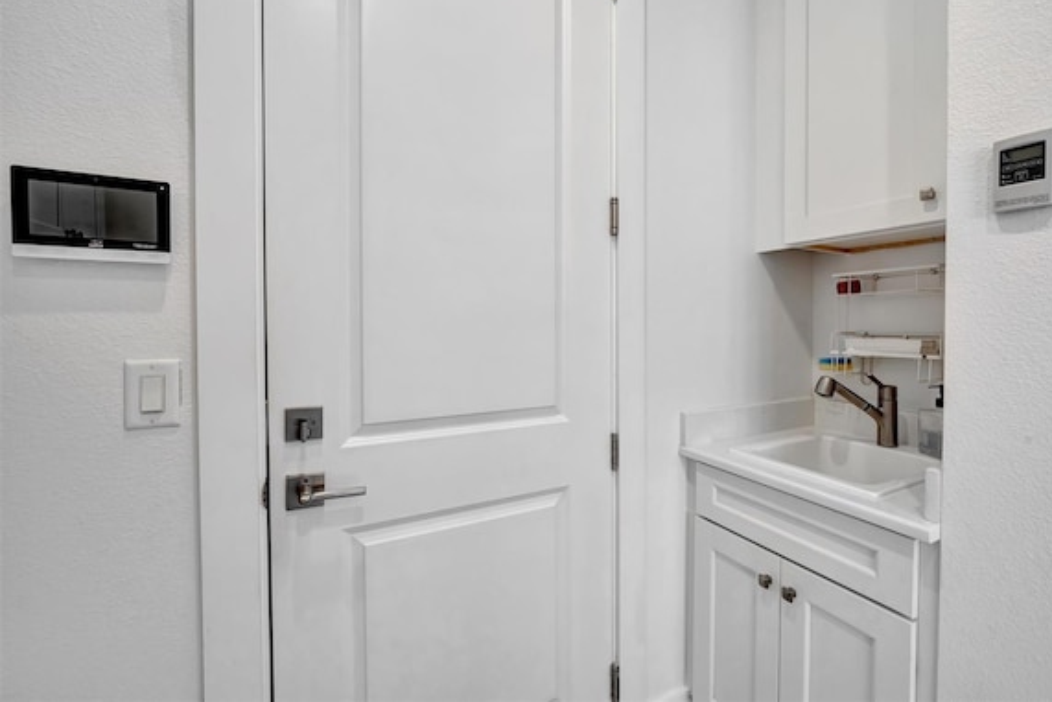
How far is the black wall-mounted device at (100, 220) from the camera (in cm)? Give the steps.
Opposite edges: (11, 211), (171, 220)
True size ≈ 27.3 cm
Size in the image = √((171 − 11)² + (220 − 211)²) = 160 px
Focal length ≈ 550 px
Depth = focal length × true size / size in the image = 550 × 27.3 / 160 = 93.8 cm
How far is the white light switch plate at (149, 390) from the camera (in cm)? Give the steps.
Opposite edges: (151, 359), (151, 428)
True size ≈ 12.3 cm
Size in the image = 428 − 359 = 69 px
Depth = focal length × true size / size in the image = 550 × 12.3 / 69 = 98.0 cm
